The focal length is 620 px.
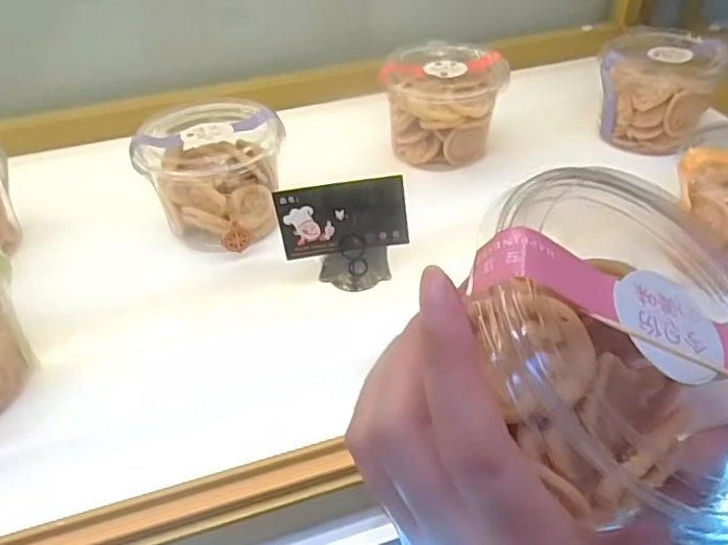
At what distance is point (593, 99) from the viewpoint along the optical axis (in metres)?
0.620

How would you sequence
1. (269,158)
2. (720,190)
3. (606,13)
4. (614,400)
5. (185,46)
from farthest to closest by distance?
(185,46)
(606,13)
(269,158)
(720,190)
(614,400)

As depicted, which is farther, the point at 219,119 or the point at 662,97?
the point at 662,97

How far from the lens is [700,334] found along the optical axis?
188 millimetres

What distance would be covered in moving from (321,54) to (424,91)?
21.17 inches

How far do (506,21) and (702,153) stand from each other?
584mm

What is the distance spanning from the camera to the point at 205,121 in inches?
19.93

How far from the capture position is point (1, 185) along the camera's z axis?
50.3cm

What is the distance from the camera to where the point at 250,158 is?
490 mm

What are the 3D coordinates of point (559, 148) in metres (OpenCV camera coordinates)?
(0.204, -0.129, 0.645)

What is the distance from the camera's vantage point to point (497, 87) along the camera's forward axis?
581 mm

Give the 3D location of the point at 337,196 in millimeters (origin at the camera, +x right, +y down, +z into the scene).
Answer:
(-18, -52, 421)

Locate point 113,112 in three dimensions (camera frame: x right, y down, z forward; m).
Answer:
(-0.274, -0.175, 0.676)

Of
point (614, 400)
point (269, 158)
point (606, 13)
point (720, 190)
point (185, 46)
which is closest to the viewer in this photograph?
point (614, 400)

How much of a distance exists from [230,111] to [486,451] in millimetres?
415

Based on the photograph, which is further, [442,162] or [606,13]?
[606,13]

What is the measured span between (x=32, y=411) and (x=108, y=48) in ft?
1.810

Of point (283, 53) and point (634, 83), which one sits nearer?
point (634, 83)

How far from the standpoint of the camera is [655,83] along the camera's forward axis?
0.567 m

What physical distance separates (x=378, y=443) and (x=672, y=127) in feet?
1.731

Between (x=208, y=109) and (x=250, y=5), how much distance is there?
57.0 centimetres

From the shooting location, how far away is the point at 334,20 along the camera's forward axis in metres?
1.024

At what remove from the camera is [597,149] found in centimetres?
63.5
